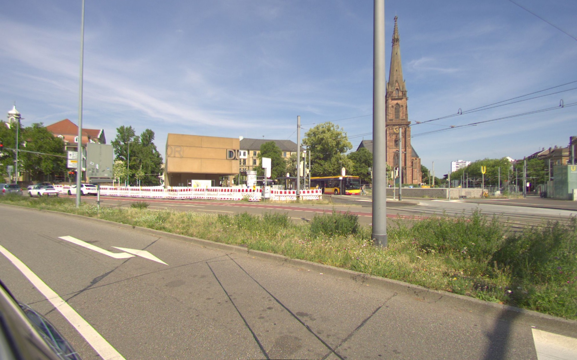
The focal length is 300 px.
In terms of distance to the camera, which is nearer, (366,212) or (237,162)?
(366,212)

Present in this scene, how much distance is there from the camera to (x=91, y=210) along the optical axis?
46.1 feet

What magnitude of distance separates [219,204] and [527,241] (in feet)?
68.3

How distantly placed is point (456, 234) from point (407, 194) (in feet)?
138

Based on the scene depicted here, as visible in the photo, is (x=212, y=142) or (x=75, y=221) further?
(x=212, y=142)

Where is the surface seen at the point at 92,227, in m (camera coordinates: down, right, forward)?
(1.56, -6.29, 9.84)

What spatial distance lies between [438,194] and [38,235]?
4230 cm

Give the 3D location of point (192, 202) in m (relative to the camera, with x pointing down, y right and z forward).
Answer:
(1.97, -7.72, 25.24)

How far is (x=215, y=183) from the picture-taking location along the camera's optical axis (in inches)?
1702

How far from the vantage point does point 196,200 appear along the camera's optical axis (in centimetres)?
2821

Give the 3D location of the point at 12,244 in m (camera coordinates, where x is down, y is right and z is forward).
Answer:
(1.52, -6.43, 7.09)

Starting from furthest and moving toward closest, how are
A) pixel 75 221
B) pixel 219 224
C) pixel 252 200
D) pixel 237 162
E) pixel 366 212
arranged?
pixel 237 162 → pixel 252 200 → pixel 366 212 → pixel 75 221 → pixel 219 224

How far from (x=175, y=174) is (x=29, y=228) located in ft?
104

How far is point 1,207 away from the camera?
61.8 feet

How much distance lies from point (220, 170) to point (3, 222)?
28.4 metres

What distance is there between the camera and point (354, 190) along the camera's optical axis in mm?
43027

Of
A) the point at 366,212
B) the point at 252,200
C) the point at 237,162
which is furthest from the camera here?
the point at 237,162

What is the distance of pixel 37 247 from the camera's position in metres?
6.90

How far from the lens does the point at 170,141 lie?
37324mm

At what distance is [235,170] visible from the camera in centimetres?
4037

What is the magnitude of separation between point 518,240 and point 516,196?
52.1m

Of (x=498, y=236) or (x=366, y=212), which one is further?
(x=366, y=212)

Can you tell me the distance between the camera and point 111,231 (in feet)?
30.3
